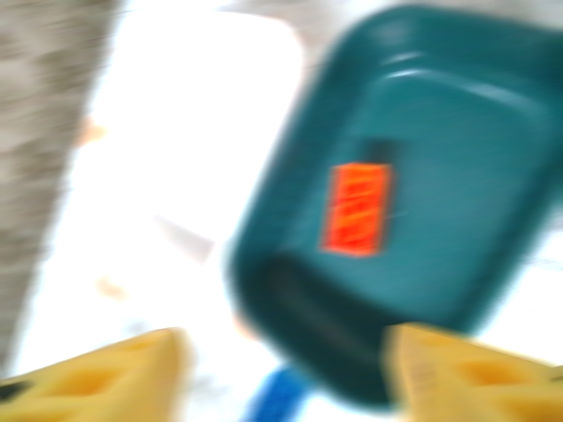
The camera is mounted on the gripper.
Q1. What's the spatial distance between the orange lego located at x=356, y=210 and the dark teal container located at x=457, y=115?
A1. 104 mm

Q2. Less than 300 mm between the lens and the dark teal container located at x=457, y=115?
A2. yes

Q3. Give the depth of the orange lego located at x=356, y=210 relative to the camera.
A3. 253 mm

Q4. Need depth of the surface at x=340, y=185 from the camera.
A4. 256 mm

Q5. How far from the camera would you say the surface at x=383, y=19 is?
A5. 227 mm

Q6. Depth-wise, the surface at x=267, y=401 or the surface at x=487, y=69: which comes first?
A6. the surface at x=487, y=69

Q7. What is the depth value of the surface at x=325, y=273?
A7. 287 mm

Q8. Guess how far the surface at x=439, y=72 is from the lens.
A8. 258 mm

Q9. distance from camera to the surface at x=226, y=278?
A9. 255 mm

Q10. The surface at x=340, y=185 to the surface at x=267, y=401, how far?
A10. 184 mm

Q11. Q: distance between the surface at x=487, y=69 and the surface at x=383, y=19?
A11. 80 mm

